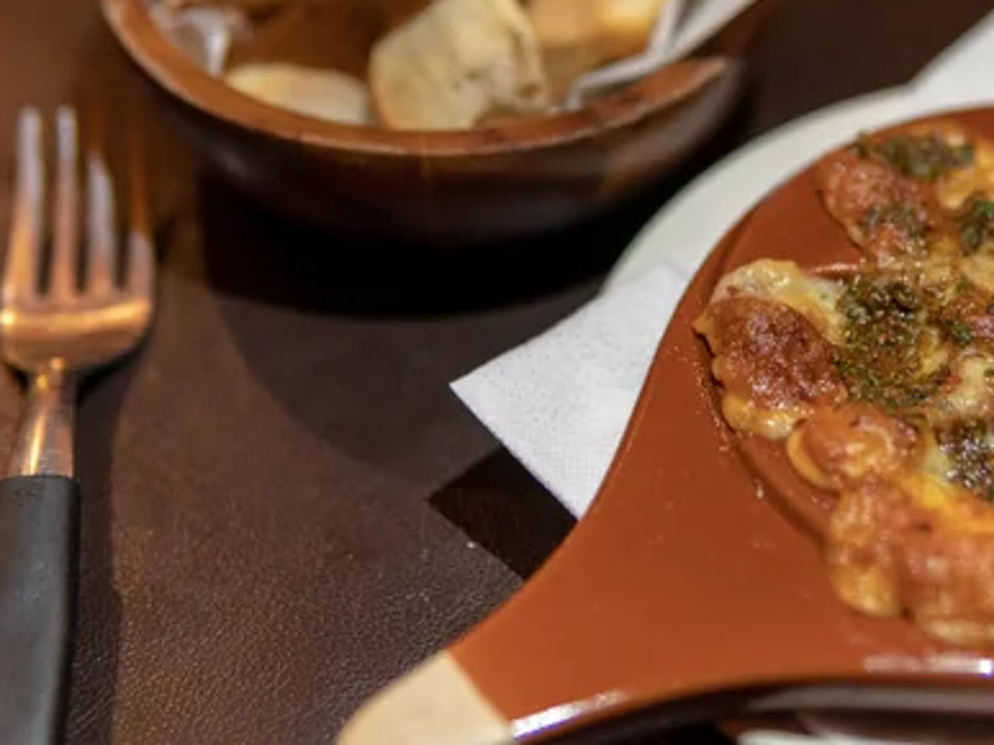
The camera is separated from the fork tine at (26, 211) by 41 cm.
